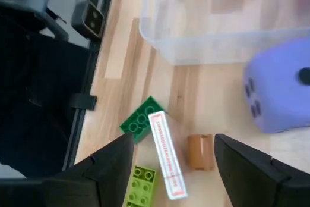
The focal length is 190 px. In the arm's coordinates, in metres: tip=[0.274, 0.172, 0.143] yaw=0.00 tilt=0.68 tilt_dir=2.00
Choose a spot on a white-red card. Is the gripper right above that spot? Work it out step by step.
White-red card: at (165, 156)
Spot straight below the gripper: (200, 149)
Error right in the picture: about -0.032 m
Error up in the picture: about -0.008 m
Picture right, in the arm's axes = (cos(yaw), sin(yaw)) = (cos(0.00), sin(0.00)) = (1.000, 0.000)
Picture up, in the arm's axes = (-sin(yaw), cos(yaw)) = (0.000, 1.000)
Move = error right * picture right + error up * picture up = -0.032 * (1.000, 0.000) + (-0.008) * (0.000, 1.000) = (-0.032, -0.008) m
Goal = tip + move = (0.274, 0.172) + (-0.032, -0.008) = (0.242, 0.164) m
Length of the move = sqrt((-0.032)^2 + (-0.008)^2) = 0.033 m
Lined up (within 0.02 m)? 0.033 >= 0.02, so no
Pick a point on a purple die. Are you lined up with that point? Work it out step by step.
Purple die: at (296, 89)
Spot straight below the gripper: (200, 149)
Error right in the picture: about 0.089 m
Error up in the picture: about 0.048 m
Picture right, in the arm's axes = (cos(yaw), sin(yaw)) = (cos(0.00), sin(0.00)) = (1.000, 0.000)
Picture up, in the arm's axes = (-sin(yaw), cos(yaw)) = (0.000, 1.000)
Move = error right * picture right + error up * picture up = 0.089 * (1.000, 0.000) + 0.048 * (0.000, 1.000) = (0.089, 0.048) m
Goal = tip + move = (0.274, 0.172) + (0.089, 0.048) = (0.363, 0.220) m
Length of the move = sqrt(0.089^2 + 0.048^2) = 0.101 m
Lined up (within 0.02 m)? 0.101 >= 0.02, so no
